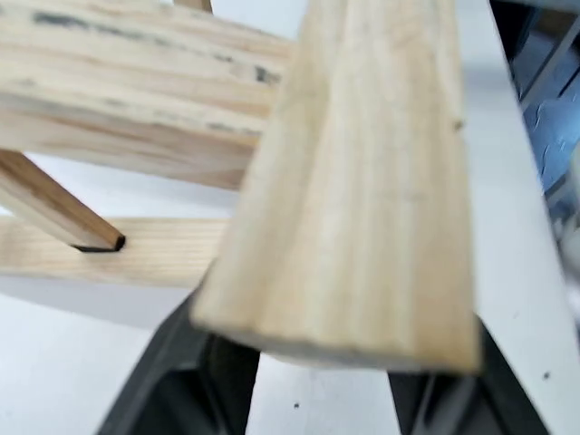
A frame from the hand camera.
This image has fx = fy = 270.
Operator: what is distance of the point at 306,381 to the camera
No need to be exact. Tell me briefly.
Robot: Around 6 inches.
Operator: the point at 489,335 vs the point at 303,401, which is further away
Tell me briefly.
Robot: The point at 303,401 sits farther back.
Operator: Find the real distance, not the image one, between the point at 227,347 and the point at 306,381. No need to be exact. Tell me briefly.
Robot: 4 inches
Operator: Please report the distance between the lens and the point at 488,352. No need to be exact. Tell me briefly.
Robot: Approximately 2 inches.
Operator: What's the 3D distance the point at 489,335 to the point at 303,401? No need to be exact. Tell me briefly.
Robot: 5 inches or so.
